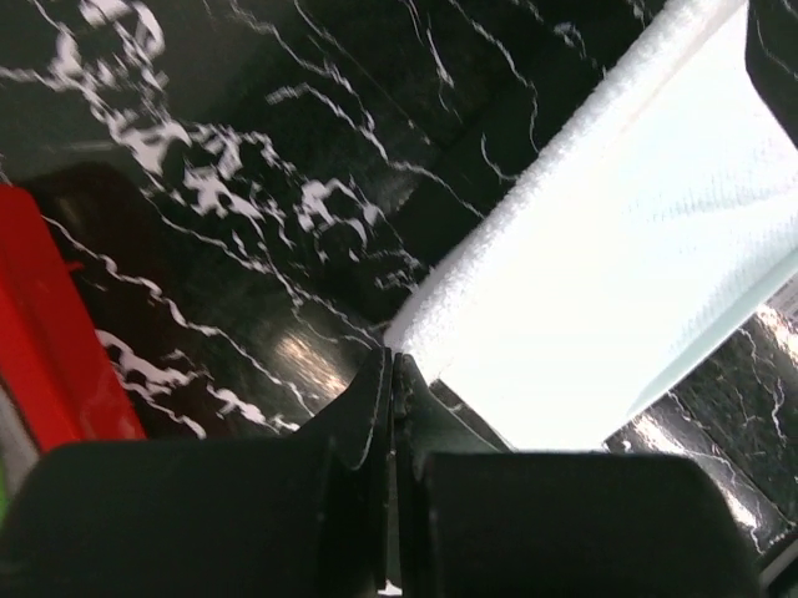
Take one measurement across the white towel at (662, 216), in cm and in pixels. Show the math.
Actual size ~ 23.8 cm
Opposite edges: (485, 419), (762, 102)
Size in the image = sqrt((762 - 485)**2 + (419 - 102)**2) = 421 px
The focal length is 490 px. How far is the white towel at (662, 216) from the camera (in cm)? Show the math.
Distance = focal length * actual size / size in the image = 490 * 23.8 / 421 = 27.7 cm
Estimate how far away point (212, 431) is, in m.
0.268
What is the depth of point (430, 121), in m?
0.250
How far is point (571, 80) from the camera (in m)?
0.255
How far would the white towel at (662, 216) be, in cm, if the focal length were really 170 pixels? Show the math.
Distance = focal length * actual size / size in the image = 170 * 23.8 / 421 = 9.6 cm
